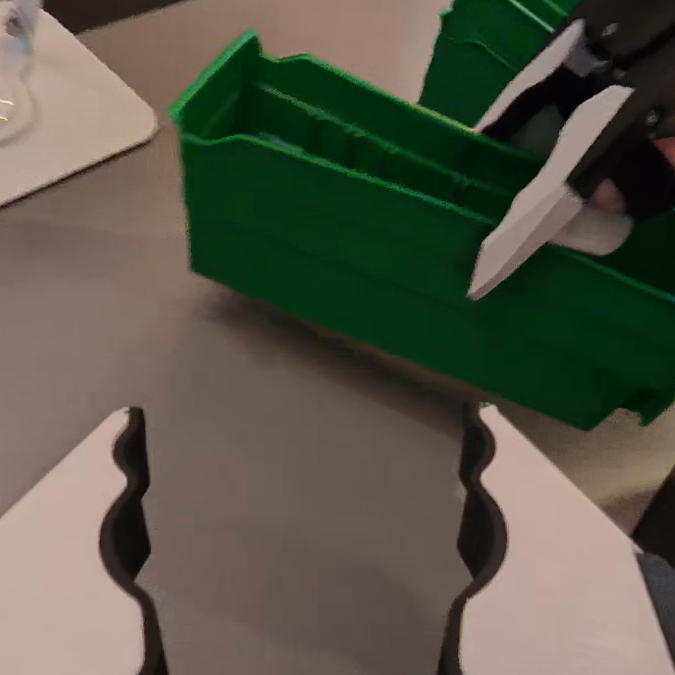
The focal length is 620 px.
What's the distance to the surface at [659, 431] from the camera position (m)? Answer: 0.484 metres
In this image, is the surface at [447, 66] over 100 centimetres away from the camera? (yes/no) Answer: No
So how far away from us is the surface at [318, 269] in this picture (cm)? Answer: 36.1 centimetres
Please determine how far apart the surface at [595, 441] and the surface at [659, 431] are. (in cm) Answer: 6.4 centimetres
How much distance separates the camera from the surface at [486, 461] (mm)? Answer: 111 millimetres
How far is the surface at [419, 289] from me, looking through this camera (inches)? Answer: 13.9 inches
